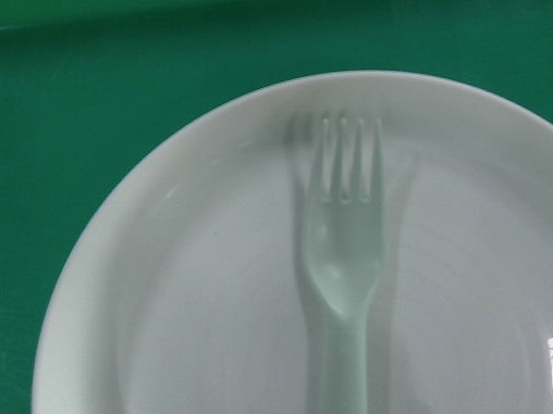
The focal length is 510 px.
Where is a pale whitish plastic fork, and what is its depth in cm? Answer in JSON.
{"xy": [343, 210], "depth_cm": 15.6}
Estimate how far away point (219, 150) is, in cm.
15.2
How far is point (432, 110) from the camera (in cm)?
15.1
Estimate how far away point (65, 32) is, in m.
0.16
